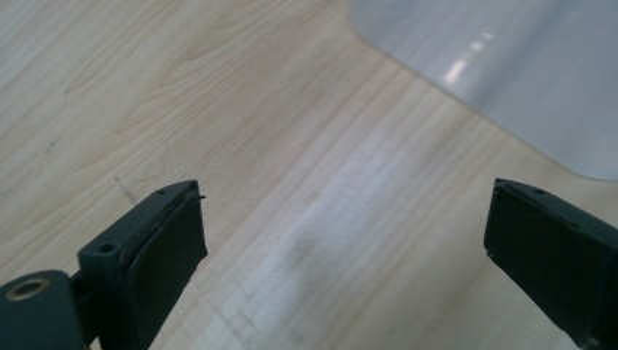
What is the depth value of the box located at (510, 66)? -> About 0.164m.
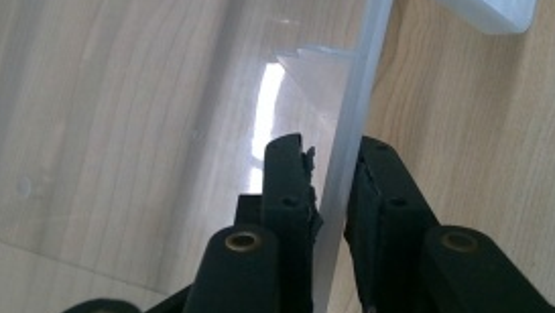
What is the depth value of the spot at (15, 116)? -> About 0.217m.
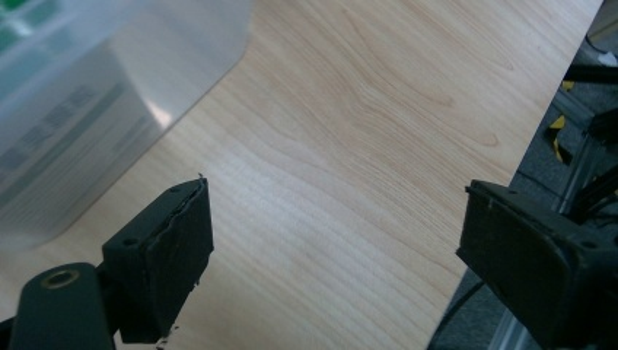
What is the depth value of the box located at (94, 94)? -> About 0.107m.
